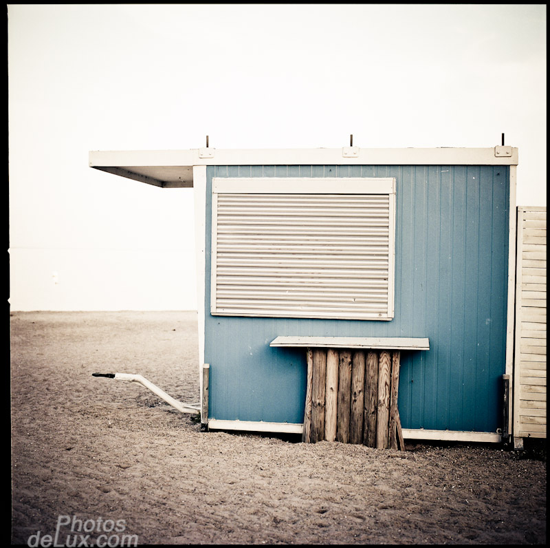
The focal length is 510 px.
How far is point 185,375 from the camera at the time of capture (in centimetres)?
915

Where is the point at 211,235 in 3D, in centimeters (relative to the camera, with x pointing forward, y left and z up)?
(560, 70, 43)

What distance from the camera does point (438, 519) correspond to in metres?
3.71

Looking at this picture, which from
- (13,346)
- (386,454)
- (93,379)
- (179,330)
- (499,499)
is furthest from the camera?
(179,330)

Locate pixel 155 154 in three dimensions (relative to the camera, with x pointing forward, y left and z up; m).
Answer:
(5.65, 1.32, 1.32)

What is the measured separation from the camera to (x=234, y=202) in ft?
18.2

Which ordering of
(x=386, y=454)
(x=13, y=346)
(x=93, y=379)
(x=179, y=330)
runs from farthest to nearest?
(x=179, y=330), (x=13, y=346), (x=93, y=379), (x=386, y=454)

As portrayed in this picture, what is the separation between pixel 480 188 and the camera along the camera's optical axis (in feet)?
17.3

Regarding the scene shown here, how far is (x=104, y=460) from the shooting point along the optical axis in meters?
4.83

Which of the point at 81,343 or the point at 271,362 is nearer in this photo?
the point at 271,362

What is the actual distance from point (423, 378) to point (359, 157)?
7.85ft

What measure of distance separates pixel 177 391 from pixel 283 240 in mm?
3613

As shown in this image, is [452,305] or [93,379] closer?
[452,305]

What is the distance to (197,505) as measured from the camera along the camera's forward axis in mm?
3875

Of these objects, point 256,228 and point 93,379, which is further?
point 93,379

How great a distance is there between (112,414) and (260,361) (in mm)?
2279

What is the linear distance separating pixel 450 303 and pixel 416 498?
206 centimetres

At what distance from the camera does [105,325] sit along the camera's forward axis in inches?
608

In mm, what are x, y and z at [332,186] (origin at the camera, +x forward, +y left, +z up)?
(5379, -603, 914)

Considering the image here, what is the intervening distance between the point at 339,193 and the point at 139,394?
443cm

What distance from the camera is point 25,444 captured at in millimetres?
5277

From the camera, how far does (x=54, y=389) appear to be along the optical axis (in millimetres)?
7742

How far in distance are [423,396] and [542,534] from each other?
1.92m
